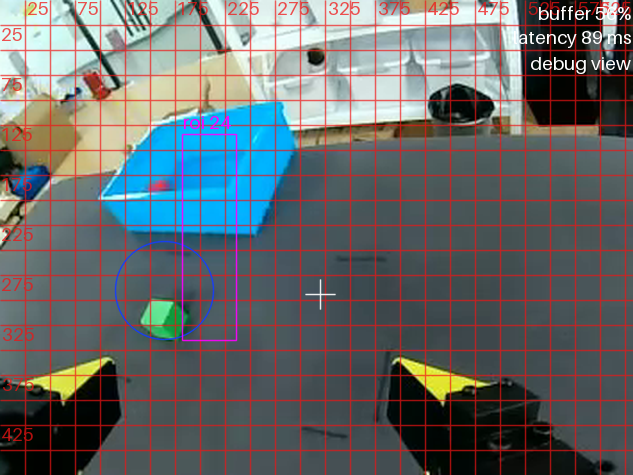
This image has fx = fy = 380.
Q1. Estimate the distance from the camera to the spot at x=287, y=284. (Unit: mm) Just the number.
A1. 356

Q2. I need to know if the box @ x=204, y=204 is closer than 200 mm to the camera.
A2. No.

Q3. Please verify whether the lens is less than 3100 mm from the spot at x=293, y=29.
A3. Yes.

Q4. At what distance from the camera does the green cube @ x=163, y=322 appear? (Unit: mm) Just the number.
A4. 330

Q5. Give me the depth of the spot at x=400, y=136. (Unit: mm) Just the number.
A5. 1609

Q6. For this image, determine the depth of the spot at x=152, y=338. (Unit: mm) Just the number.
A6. 356

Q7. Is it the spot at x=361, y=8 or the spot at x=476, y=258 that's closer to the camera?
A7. spot at x=476, y=258

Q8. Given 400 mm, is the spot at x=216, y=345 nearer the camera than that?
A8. Yes.

